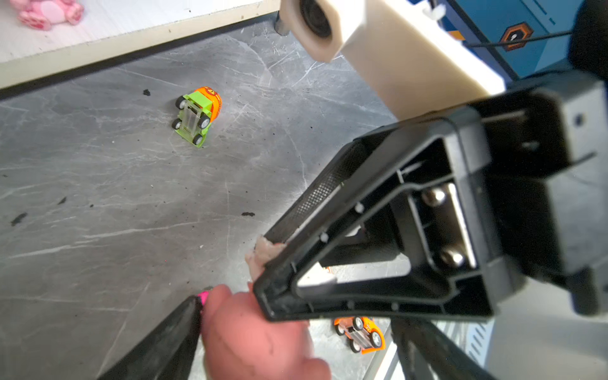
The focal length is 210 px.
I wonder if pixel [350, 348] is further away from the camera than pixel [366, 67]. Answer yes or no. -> yes
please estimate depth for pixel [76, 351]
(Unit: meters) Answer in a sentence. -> Pixel [76, 351] lies at roughly 0.151 m from the camera.
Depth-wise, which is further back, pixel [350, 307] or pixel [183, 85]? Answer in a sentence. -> From the camera's viewpoint, the farther of pixel [350, 307] and pixel [183, 85] is pixel [183, 85].
